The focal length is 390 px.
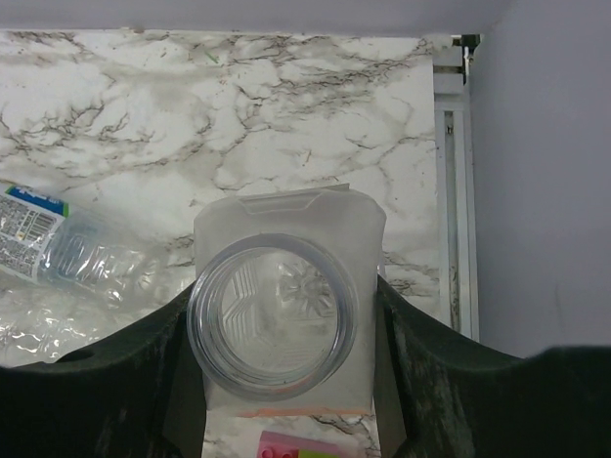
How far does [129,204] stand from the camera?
1.140ft

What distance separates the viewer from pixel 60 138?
0.36 metres

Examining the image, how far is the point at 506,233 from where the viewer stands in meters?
0.33

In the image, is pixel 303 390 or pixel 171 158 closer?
pixel 303 390

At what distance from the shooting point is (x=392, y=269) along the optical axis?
1.115 ft

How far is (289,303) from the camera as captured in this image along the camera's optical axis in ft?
0.41

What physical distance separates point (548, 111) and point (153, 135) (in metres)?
0.33

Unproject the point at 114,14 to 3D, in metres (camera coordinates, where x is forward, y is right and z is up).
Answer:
(0.356, -0.178, 0.201)

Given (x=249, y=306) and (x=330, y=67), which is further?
(x=330, y=67)

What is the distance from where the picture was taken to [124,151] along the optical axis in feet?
1.16

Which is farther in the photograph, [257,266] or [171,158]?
[171,158]

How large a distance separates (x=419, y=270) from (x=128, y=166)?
281 millimetres

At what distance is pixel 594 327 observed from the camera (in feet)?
0.75

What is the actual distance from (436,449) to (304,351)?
0.06m

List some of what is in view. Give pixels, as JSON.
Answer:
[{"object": "squarish clear plastic bottle", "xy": [287, 214]}]

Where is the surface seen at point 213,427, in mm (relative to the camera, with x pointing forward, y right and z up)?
(322, -78, -168)

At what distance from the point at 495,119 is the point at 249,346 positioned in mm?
332

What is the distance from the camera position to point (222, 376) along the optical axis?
0.11m
